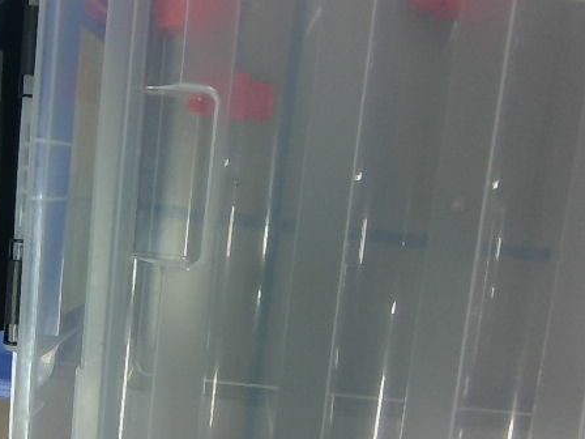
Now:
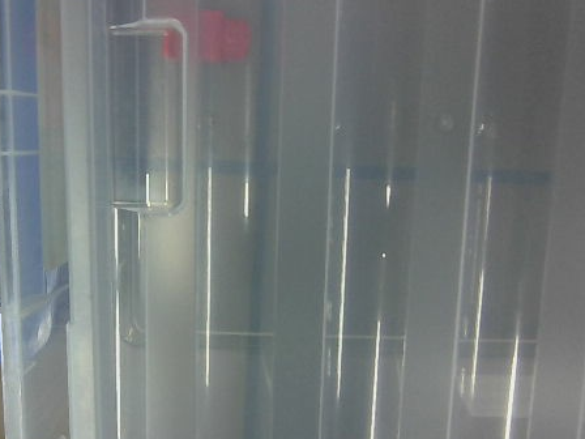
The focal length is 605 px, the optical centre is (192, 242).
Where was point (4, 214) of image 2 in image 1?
[30, 257]
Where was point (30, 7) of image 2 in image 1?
[73, 61]
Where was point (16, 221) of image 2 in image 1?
[40, 264]
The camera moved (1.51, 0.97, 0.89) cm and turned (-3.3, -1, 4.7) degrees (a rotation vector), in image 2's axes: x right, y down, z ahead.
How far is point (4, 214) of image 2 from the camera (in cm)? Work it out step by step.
In image 1: (30, 257)
Lens distortion: small
With the camera's turn undone = (30, 257) rotated by (3.3, 1, -4.7) degrees = (42, 235)
Parallax in x = 42 − 4 = 38 px
Pixels from centre = 42 − 192 = -150 px
Depth = (focal length × move right − pixels from centre × move ahead) / parallax = (605 × 1.51 − (-150) × 0.89) / 38 = (913.55 − (-133.5)) / 38 = 1047.05 / 38 = 27.6 cm
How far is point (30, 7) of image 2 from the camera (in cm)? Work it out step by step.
In image 1: (73, 61)
Lens distortion: small
With the camera's turn undone = (73, 61) rotated by (3.3, 1, -4.7) degrees = (66, 33)
Parallax in x = 66 − 30 = 36 px
Pixels from centre = 66 − 192 = -126 px
Depth = (focal length × move right − pixels from centre × move ahead) / parallax = (605 × 1.51 − (-126) × 0.89) / 36 = (913.55 − (-112.14)) / 36 = 1025.69 / 36 = 28.5 cm
